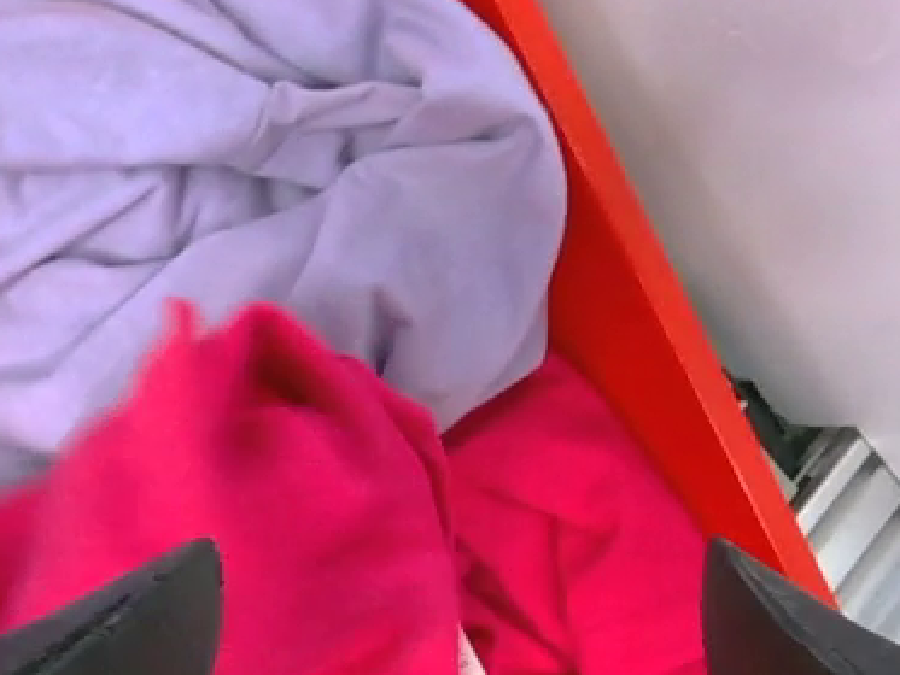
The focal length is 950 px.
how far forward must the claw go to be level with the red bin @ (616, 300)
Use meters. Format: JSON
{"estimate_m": 0.161}
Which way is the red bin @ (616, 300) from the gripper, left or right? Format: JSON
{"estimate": "right"}
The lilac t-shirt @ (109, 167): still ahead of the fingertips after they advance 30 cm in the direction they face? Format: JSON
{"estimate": false}
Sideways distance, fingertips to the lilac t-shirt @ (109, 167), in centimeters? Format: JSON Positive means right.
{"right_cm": -10.5}
